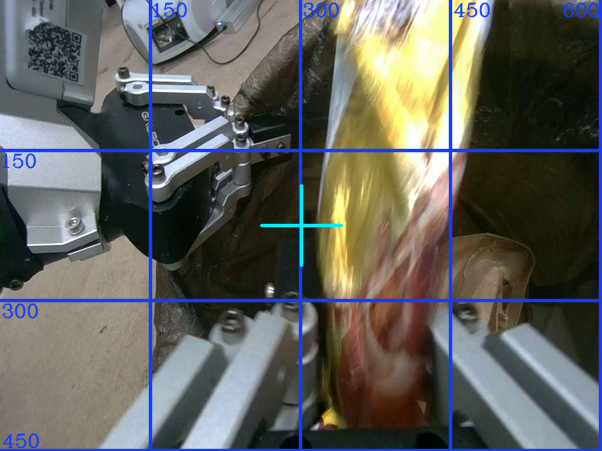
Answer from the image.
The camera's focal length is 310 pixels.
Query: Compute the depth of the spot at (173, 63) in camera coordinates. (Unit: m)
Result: ~1.460 m
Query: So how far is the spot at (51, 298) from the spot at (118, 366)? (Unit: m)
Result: ~0.397 m
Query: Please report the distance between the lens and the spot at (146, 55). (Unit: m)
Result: ~1.473 m
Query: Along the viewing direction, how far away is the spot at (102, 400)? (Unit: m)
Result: ~0.686 m
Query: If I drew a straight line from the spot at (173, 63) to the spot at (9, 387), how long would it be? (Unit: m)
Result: ~1.137 m
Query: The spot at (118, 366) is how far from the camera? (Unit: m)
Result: ~0.716 m
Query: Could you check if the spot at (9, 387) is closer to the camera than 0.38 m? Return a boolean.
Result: false
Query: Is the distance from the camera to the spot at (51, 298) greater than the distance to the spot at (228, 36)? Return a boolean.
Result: false
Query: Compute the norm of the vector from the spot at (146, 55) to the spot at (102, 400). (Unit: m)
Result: ~1.255 m
